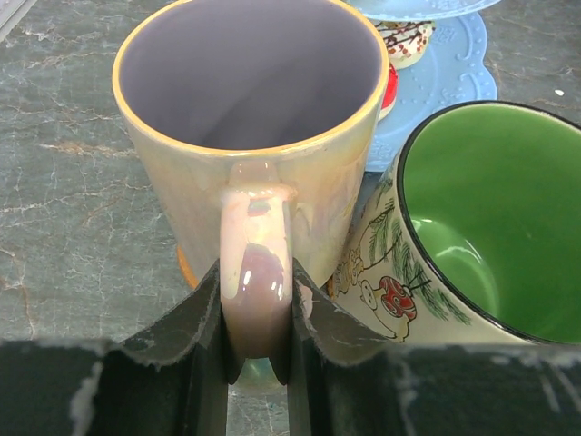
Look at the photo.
Input: Looking at this photo, what's the depth of the spot at pixel (547, 144)? (Unit: meters) Digits only.
Output: 0.173
Input: Along the viewing direction, how far away is the green-lined mug at pixel (526, 219)? (Unit: meters) Digits only.
Output: 0.205
Input: Range to the spot at pixel (145, 312)? (Unit: meters) Digits only.
Output: 0.225
Input: What depth would a depth sensor at the camera report for the spot at pixel (131, 201)? (Unit: meters) Digits only.
Output: 0.256
Input: What is the distance between the camera and the spot at pixel (344, 90)? (Unit: meters) Digits only.
Output: 0.146
